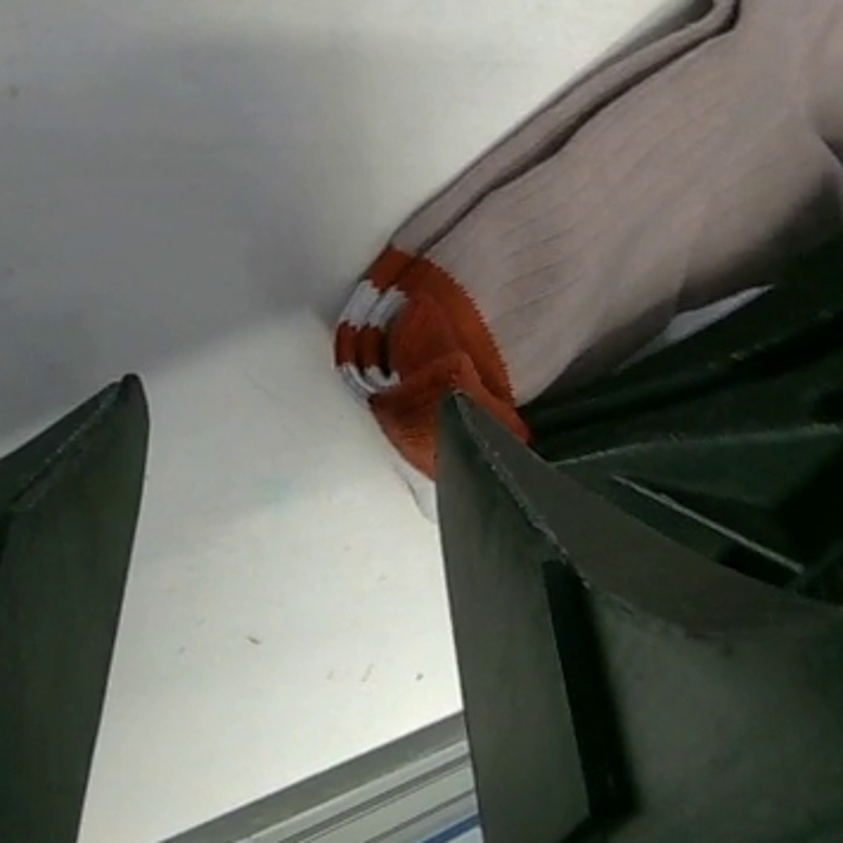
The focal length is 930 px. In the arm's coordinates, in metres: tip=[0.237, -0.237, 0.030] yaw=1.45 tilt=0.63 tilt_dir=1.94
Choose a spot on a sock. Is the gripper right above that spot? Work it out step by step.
Sock: pixel (711, 150)
Going straight down, the gripper lands at: (224, 335)
Offset right in the image: about 0.122 m
Offset up in the image: about 0.008 m
Image right, in the arm's axes = (cos(yaw), sin(yaw)) = (cos(1.45), sin(1.45)) = (0.121, 0.993)
Image up, in the arm's axes = (-sin(yaw), cos(yaw)) = (-0.993, 0.121)
Move = offset right * image right + offset up * image up = 0.122 * (0.121, 0.993) + 0.008 * (-0.993, 0.121) = (0.007, 0.122) m
New position = tip + move = (0.237, -0.237) + (0.007, 0.122) = (0.244, -0.115) m
Length of the move = sqrt(0.007^2 + 0.122^2) = 0.122 m
Lined up (within 0.02 m)? 0.122 >= 0.02, so no
